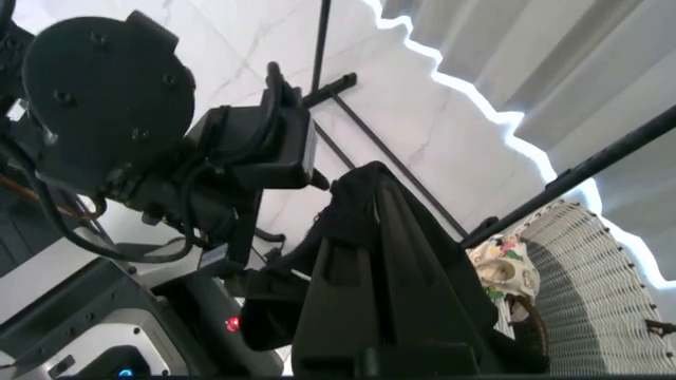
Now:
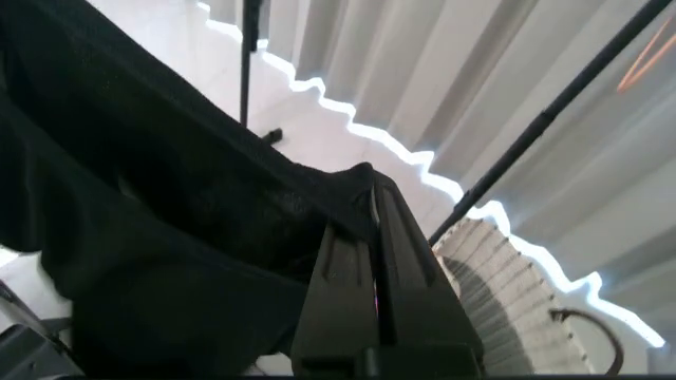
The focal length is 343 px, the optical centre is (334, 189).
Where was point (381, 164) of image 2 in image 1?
[461, 117]
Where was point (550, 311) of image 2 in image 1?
[647, 321]
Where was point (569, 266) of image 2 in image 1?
[670, 264]
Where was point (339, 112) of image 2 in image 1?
[425, 56]
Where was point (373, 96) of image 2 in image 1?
[464, 42]
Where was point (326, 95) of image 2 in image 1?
[412, 37]
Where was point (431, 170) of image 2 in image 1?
[517, 133]
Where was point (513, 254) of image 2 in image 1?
[612, 249]
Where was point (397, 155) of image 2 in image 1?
[482, 111]
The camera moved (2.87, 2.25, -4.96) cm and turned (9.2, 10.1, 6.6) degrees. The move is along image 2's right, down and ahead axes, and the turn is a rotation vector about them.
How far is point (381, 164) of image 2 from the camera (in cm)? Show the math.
Match in image 1: (461, 117)
Lens distortion: small
Without the rotation = (461, 117) rotated by (-9.2, -10.1, -6.6) degrees = (389, 165)
Disparity in x = 389 - 381 = 8 px, too small to triangulate
Depth by eye ≈ 141.1 cm
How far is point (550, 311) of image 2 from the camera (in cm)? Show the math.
Match in image 1: (647, 321)
Lens distortion: too large to triangulate
Depth by eye ≈ 68.5 cm
